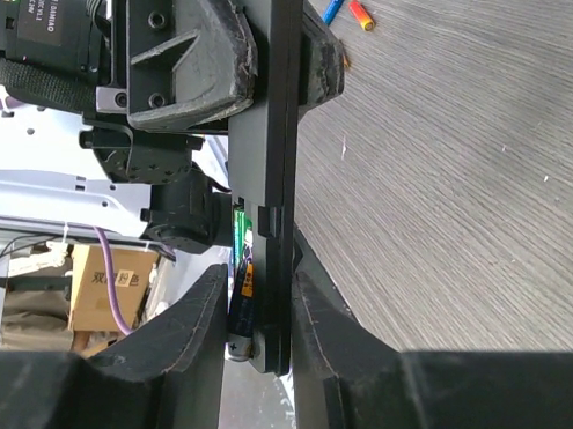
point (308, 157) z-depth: 0.483 metres.
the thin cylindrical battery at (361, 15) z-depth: 0.418 metres.
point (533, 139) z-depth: 0.267 metres.
